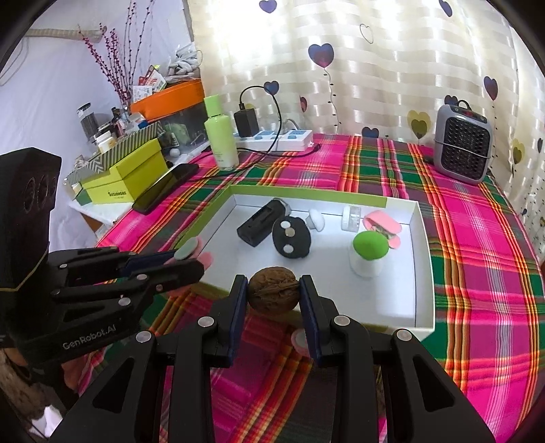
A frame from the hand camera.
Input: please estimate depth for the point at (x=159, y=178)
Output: 18.6 inches.
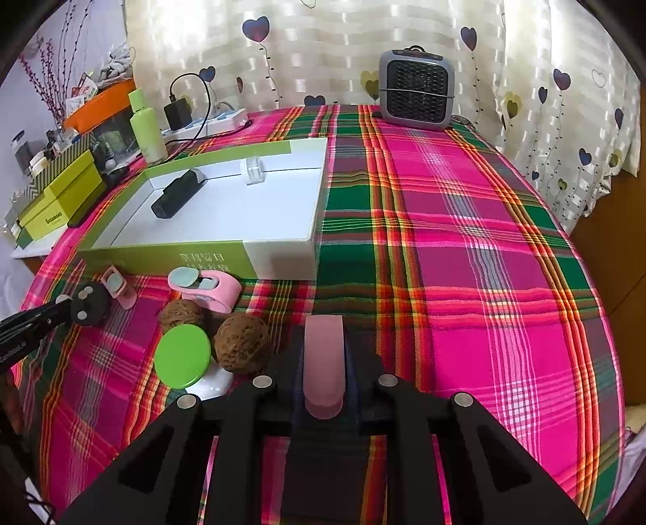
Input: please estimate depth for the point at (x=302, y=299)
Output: 5.8 inches.
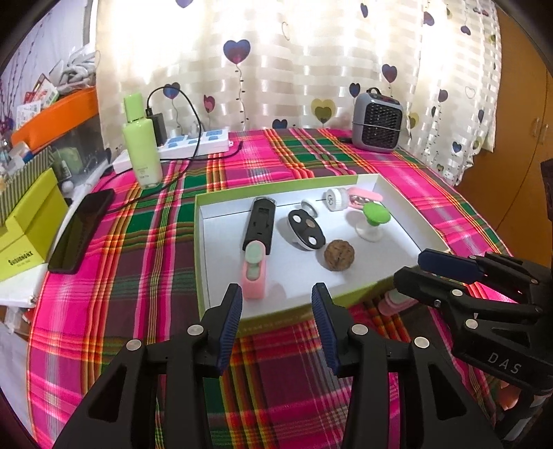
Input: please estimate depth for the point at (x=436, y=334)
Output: 5.6 inches.
